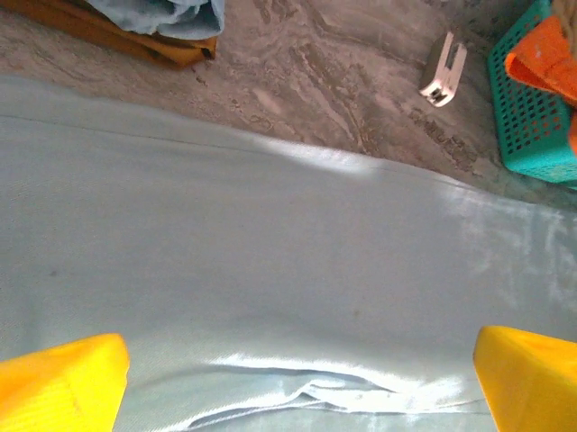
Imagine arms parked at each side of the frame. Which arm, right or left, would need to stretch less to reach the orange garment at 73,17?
left
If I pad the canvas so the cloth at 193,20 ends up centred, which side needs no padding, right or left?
right
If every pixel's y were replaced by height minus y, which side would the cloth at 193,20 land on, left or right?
left
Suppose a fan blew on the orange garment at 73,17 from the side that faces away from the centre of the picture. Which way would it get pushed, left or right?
right
